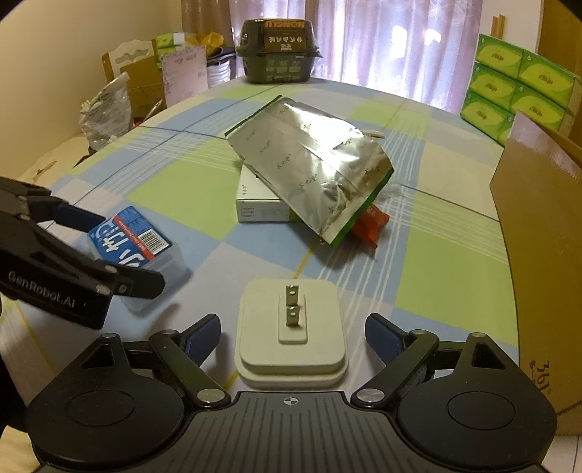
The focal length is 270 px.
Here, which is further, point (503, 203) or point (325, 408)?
point (503, 203)

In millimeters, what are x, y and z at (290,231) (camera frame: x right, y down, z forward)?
(1, -17, 236)

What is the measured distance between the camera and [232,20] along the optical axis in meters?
1.21

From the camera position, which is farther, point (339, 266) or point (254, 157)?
point (254, 157)

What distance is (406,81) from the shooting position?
1.19 m

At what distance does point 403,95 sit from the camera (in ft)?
4.12

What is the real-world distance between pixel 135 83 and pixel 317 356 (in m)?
1.37

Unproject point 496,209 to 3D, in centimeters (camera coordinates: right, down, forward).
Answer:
(27.0, -5.5, 27.9)

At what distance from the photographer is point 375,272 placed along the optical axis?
0.21m

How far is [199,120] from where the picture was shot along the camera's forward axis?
42.3 centimetres

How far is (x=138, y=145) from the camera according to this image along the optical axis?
369mm

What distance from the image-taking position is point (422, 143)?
38.8 cm

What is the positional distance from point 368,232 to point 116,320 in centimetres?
20.6

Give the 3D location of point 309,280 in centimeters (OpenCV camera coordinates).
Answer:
(1.0, 1.5, 14.4)

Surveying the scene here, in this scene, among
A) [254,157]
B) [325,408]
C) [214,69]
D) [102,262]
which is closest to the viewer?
[325,408]

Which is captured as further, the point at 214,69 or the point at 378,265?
the point at 214,69

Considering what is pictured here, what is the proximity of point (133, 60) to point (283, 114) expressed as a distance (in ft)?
4.94

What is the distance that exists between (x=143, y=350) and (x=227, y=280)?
12.4 centimetres

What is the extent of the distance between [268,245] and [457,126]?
0.55 m

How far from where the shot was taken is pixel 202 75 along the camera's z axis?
1.18 m

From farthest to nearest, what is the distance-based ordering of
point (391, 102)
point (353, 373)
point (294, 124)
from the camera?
point (391, 102) > point (294, 124) > point (353, 373)

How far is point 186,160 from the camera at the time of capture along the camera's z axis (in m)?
0.33

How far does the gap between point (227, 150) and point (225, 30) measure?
1.61 metres
